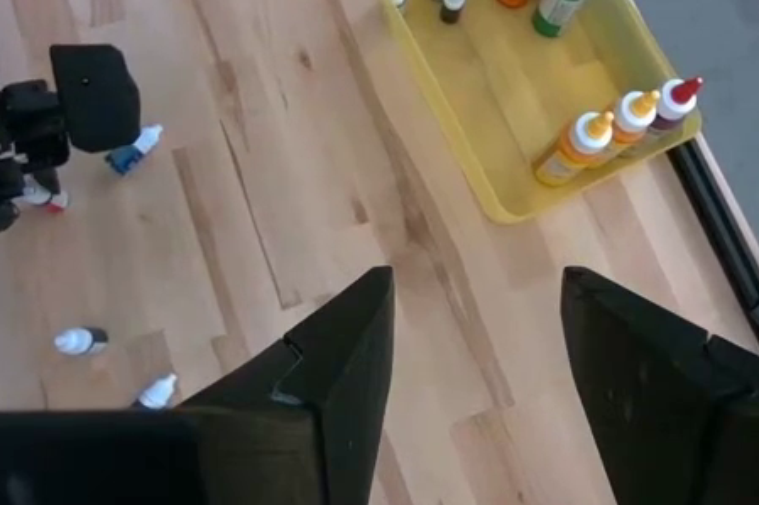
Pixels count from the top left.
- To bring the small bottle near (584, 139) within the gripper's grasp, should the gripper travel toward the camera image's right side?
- Yes.
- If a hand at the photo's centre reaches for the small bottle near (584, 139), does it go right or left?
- Right.
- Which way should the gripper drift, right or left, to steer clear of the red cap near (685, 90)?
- Left.
